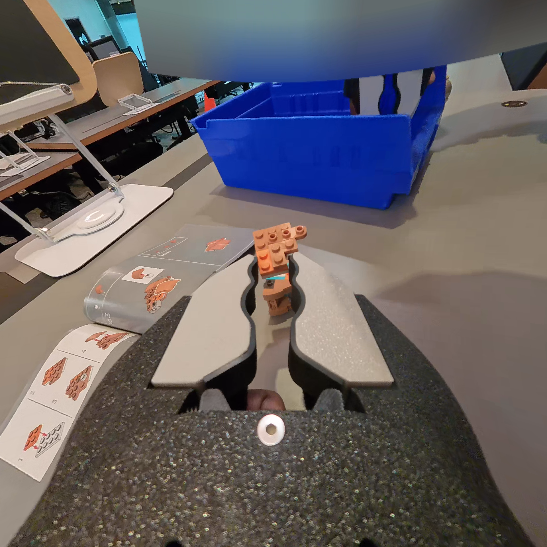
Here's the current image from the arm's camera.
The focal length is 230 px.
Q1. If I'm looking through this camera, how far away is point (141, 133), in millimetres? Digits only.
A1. 1651

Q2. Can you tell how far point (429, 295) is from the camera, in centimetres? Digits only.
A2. 19.3

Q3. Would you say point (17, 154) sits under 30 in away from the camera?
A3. No.

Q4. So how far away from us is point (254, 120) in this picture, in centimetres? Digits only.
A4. 26.7

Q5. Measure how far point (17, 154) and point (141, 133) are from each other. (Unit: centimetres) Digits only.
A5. 78.0

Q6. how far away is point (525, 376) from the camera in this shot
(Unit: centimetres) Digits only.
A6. 14.4

